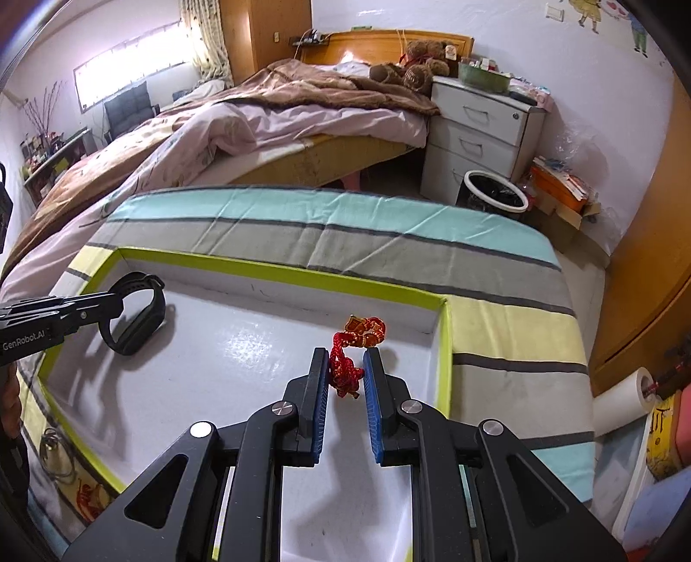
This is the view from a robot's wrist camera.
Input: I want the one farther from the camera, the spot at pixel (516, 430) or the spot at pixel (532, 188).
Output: spot at pixel (532, 188)
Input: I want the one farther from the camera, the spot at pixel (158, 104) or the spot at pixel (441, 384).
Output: spot at pixel (158, 104)
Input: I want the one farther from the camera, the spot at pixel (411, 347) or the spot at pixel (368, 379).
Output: spot at pixel (411, 347)
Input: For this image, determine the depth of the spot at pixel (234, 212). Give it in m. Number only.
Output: 0.246
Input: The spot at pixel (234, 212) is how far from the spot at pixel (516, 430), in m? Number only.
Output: 0.295
